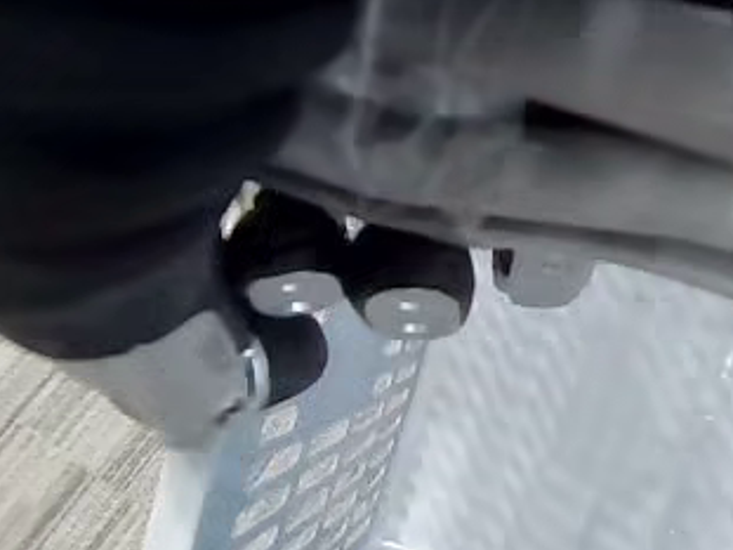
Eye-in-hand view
* **the spot at (86, 336) z-depth:** 81 millimeters
* **range to the spot at (432, 62):** 68 millimeters
* **the spot at (481, 211)–the spot at (199, 249) distance:** 30 millimeters
* **the spot at (432, 62) / the spot at (583, 24) distance:** 14 millimeters
* **distance camera to the spot at (481, 211):** 73 millimeters
* **camera proximity the spot at (451, 76) vs the spot at (248, 223):** the spot at (451, 76)
